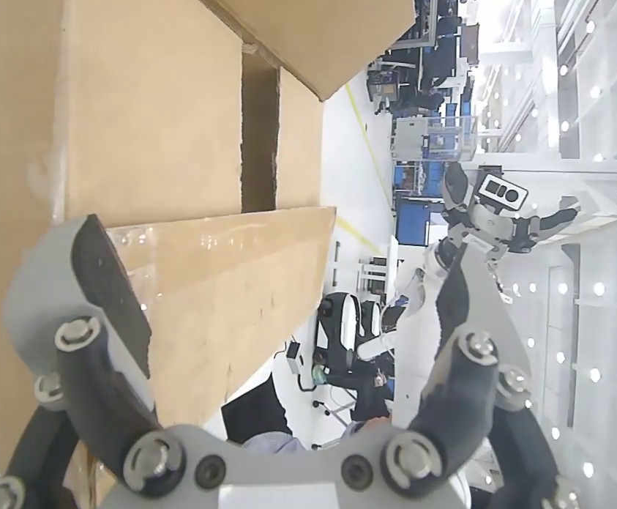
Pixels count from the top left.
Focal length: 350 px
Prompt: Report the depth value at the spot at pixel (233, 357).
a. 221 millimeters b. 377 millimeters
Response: a

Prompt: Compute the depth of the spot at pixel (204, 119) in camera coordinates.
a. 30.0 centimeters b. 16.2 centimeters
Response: b

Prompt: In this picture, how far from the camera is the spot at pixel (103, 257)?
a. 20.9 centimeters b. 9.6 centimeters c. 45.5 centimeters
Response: b

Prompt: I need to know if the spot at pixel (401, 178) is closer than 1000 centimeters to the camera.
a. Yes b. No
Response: a

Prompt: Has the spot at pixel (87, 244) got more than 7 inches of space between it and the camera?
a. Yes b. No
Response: b

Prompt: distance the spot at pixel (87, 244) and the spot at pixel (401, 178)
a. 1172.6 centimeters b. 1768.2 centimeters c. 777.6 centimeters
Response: c

